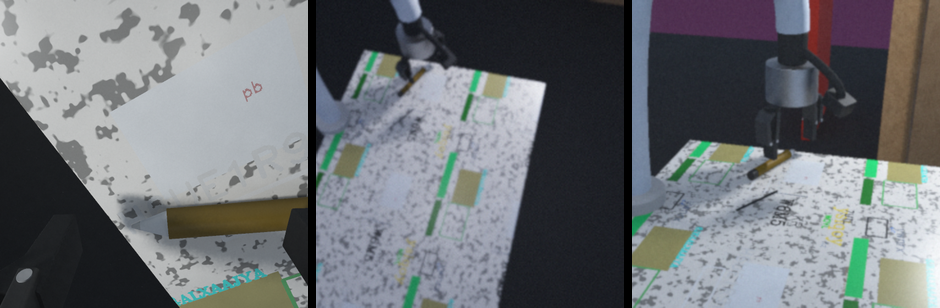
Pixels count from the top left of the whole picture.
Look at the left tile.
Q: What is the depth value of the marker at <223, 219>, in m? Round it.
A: ~0.12 meters
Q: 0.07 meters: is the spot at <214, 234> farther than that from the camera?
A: yes
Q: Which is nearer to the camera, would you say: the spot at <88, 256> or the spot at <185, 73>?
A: the spot at <185, 73>
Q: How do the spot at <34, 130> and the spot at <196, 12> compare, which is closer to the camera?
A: the spot at <196, 12>
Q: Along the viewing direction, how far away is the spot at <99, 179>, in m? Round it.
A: ~0.13 meters
